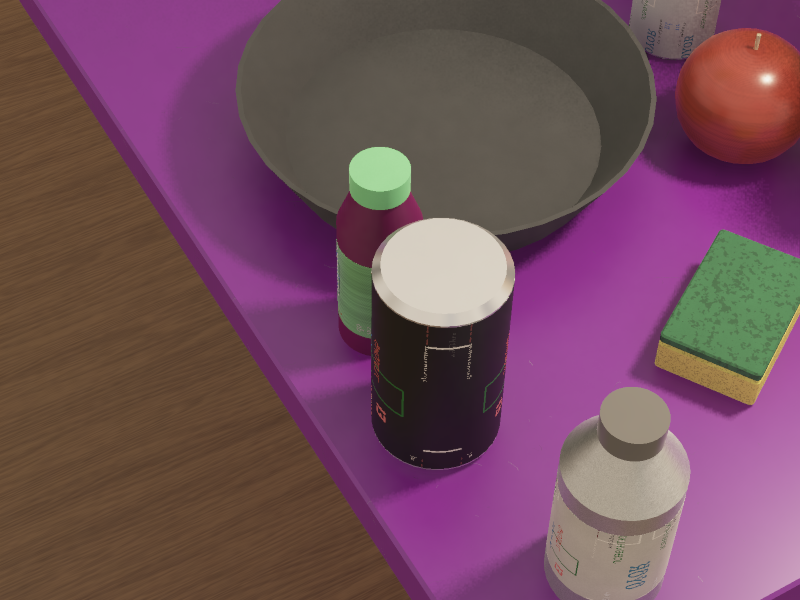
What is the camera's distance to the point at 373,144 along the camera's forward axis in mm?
981

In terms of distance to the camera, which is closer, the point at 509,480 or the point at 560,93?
the point at 509,480

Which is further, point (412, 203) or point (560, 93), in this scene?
point (560, 93)

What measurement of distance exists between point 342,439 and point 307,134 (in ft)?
0.71

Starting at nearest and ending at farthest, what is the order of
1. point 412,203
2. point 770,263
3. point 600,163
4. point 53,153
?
point 412,203
point 770,263
point 600,163
point 53,153

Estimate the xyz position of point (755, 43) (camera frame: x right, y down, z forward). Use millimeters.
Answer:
(198, -143, 933)

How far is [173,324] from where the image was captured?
1.82m

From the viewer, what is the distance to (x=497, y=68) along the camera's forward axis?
1.02 m

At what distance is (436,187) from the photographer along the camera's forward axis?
3.147 ft

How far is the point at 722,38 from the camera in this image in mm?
949

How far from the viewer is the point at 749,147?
94.1cm

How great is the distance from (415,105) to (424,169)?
0.05 meters

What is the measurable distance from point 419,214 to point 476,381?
9.6 centimetres

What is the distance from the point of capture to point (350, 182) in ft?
2.65

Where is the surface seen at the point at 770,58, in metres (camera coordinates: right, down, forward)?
(0.207, -0.135, 0.933)

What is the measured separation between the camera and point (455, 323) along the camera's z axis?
0.75 m

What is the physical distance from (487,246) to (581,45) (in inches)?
11.10
